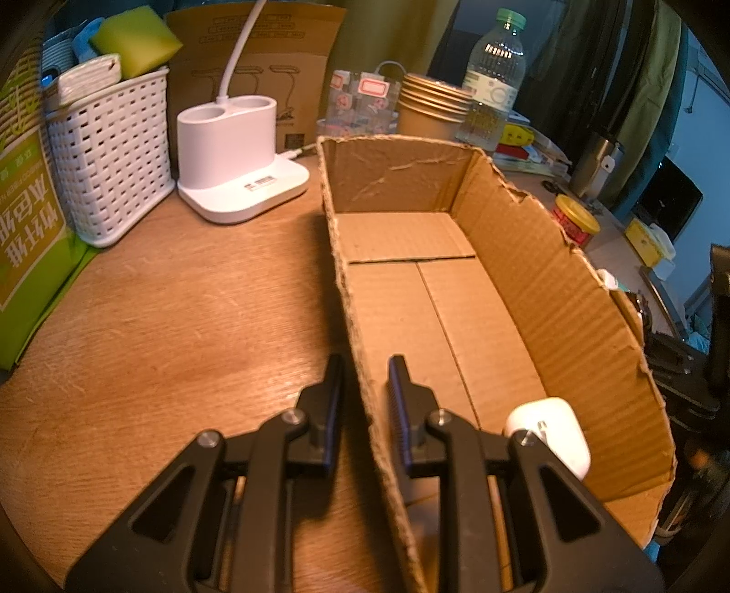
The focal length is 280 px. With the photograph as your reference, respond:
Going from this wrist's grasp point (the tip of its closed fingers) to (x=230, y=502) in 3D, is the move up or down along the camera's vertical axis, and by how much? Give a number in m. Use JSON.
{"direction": "down", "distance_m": 0.022}

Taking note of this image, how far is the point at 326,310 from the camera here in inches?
6.09

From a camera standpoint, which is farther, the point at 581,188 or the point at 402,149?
the point at 581,188

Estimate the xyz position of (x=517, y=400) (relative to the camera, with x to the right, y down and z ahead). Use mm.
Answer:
(89, 61, 134)

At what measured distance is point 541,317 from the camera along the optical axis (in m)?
0.146

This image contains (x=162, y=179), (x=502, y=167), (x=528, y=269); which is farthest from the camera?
(x=502, y=167)

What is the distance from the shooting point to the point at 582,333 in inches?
4.62

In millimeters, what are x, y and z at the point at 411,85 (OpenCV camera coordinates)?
(47, -197, 207)

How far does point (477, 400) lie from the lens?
13.2cm

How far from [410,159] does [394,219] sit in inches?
1.96

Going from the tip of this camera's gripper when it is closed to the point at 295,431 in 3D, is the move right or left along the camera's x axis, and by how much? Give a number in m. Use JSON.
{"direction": "left", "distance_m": 0.018}

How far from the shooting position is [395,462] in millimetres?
108

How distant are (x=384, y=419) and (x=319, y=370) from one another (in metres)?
0.039

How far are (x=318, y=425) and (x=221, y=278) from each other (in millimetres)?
117

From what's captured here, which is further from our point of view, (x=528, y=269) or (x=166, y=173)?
(x=166, y=173)

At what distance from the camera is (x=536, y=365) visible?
0.488 ft

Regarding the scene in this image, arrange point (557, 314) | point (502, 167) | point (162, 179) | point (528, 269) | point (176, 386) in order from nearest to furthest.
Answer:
point (176, 386)
point (557, 314)
point (528, 269)
point (162, 179)
point (502, 167)

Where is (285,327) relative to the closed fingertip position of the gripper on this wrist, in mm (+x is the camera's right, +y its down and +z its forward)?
(-40, -18, 12)

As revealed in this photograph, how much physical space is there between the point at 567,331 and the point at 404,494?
12.3cm

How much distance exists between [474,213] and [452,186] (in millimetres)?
31

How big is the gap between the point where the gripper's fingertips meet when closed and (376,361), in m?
0.011

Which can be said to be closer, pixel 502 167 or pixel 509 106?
pixel 509 106

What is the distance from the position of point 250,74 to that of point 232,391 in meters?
0.263

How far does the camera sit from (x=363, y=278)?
173 millimetres

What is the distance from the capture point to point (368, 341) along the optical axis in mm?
145

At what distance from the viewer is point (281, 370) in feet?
0.418

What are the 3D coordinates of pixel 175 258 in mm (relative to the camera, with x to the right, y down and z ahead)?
(-124, -24, 155)
